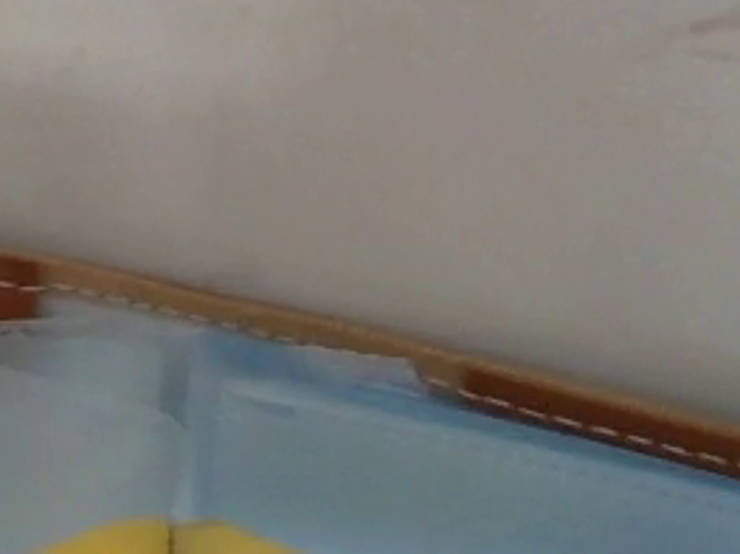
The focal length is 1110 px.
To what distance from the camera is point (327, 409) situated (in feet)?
0.35

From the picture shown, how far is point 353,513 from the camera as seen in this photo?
10.9 cm

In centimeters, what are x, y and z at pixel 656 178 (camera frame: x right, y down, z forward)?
(2.5, -0.9, 10.4)

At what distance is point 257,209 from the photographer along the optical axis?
0.11 meters

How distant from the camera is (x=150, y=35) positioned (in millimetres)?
105

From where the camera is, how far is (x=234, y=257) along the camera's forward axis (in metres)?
0.11

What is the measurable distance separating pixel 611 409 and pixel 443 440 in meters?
0.01

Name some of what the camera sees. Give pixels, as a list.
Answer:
- curled-up clear sleeve (54, 431)

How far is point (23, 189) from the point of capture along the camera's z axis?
112 millimetres

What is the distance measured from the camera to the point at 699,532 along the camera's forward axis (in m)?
0.10

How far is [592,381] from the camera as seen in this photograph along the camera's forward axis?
0.11 m

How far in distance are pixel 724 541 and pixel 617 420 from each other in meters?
0.01

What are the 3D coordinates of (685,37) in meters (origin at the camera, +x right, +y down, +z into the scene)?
(0.027, -0.021, 0.100)

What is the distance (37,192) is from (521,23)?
0.168 feet
